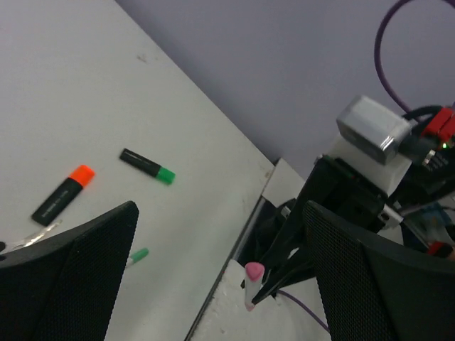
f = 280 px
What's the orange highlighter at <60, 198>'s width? 1.0 in
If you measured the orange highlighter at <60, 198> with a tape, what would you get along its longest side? 4.1 in
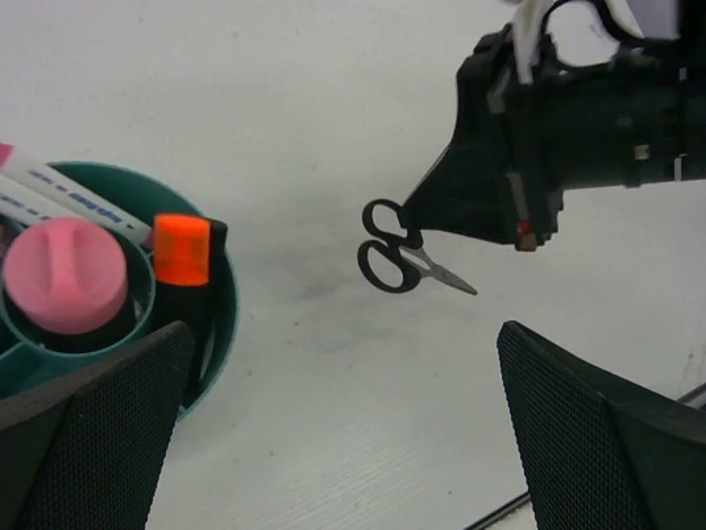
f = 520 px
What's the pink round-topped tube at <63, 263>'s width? 1.8 in
